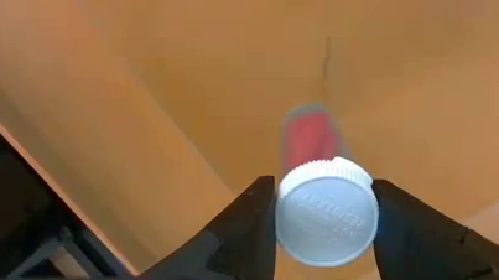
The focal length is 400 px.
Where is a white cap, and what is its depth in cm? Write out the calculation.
Pixel: (327, 203)
Endpoints: (326, 160), (326, 265)
Size in the image = 265 − 160 = 105 px
True size ≈ 2.7 cm
Depth = focal length × true size / size in the image = 400 × 2.7 / 105 = 10.3 cm
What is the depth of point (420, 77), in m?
0.163
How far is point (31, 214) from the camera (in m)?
0.162
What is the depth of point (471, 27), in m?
0.155
